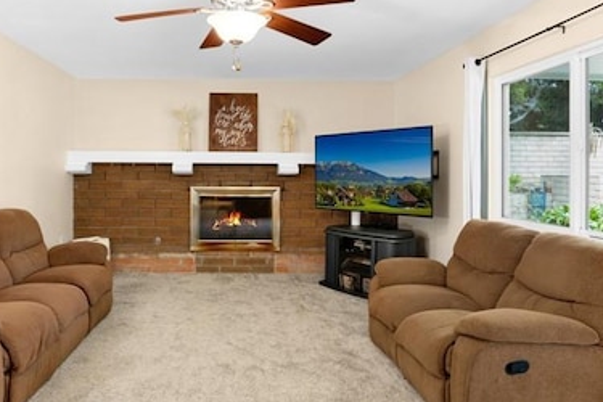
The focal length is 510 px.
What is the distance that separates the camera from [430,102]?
212 inches

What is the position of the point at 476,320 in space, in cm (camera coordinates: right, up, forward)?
(79, -55, 249)

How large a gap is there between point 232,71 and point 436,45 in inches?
85.6

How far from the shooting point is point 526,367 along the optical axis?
8.22 ft

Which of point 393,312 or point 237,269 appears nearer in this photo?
point 393,312

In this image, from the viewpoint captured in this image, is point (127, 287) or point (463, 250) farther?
point (127, 287)

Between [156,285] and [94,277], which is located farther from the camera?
[156,285]

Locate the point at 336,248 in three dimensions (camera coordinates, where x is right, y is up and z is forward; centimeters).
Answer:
(35, -50, 553)

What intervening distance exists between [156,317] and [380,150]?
2742 millimetres

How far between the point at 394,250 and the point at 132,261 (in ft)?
10.1

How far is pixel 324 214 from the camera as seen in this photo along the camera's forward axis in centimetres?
638

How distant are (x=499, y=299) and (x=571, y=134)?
1159 millimetres

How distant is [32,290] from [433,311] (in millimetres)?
2537

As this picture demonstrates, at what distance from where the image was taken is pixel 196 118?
6.06 meters

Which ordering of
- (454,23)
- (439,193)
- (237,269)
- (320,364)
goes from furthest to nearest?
1. (237,269)
2. (439,193)
3. (454,23)
4. (320,364)

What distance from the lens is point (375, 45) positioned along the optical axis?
4635 mm

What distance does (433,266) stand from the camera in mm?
3965

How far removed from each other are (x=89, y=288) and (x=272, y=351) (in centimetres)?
140

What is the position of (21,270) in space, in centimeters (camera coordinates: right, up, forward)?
(-210, -53, 358)

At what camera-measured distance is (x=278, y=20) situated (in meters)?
2.86

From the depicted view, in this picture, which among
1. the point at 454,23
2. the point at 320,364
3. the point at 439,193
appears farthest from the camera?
the point at 439,193

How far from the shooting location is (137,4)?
10.7ft

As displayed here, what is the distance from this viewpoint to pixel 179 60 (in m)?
4.96
